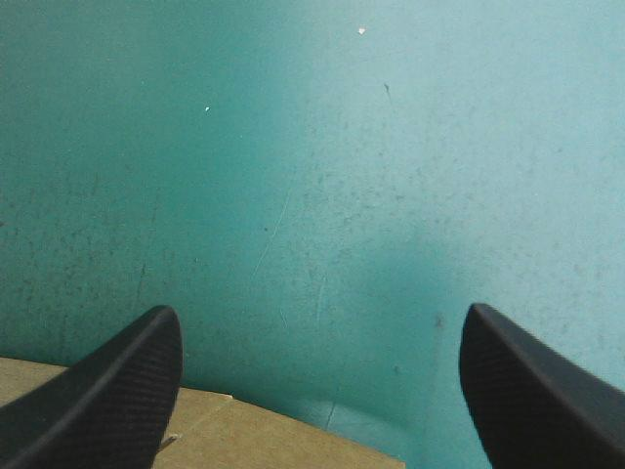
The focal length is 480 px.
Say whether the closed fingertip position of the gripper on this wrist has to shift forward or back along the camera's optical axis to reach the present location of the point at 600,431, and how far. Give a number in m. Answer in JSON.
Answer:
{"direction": "back", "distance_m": 0.054}

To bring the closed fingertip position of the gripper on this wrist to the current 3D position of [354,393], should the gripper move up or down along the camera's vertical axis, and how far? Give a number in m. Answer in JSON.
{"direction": "down", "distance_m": 0.077}

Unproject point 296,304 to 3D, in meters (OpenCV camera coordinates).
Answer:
(-0.010, 0.058, 0.302)

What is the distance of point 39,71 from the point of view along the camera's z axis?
1.144 feet

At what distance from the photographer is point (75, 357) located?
1.076 feet

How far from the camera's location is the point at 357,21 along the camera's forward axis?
30.6 centimetres

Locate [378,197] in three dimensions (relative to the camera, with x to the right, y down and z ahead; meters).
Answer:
(0.041, -0.009, 0.296)

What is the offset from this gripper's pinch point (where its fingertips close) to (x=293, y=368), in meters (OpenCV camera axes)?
(-0.013, 0.065, 0.177)

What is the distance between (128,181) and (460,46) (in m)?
0.23

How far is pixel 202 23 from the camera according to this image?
1.072 ft

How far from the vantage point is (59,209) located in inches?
13.32

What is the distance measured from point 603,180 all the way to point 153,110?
0.28 meters

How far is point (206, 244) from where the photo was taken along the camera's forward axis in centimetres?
31.6

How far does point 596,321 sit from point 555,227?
0.183ft

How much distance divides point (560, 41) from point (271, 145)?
18.1 centimetres

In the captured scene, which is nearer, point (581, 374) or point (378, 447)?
point (581, 374)

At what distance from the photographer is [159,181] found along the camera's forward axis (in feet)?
1.07

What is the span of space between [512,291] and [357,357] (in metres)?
0.10

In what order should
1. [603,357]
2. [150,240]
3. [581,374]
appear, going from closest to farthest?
[581,374] → [603,357] → [150,240]

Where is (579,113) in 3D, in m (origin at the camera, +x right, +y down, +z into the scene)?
(0.153, -0.056, 0.277)

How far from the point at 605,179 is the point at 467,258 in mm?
87

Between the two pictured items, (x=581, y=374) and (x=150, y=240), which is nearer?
(x=581, y=374)

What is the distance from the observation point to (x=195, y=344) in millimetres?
313

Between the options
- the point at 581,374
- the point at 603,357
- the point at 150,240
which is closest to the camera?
the point at 581,374

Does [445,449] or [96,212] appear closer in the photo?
[445,449]

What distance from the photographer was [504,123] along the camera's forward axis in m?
0.28

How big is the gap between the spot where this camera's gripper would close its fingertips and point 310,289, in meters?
0.18
